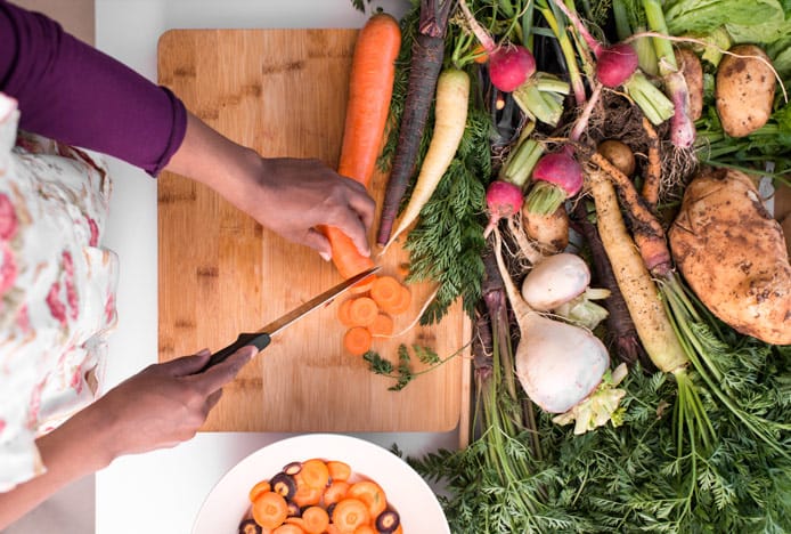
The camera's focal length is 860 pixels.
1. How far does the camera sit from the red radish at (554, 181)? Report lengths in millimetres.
About 749 millimetres.
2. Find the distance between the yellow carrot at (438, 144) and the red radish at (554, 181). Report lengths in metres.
My estimate is 0.106 metres.
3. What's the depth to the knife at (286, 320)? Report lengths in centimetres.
Maybe 71.2 centimetres.
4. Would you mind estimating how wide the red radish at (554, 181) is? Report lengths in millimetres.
About 42 millimetres.
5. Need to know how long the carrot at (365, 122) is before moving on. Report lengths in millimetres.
229 millimetres.
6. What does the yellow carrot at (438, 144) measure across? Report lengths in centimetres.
Somewhere near 2.3 centimetres.
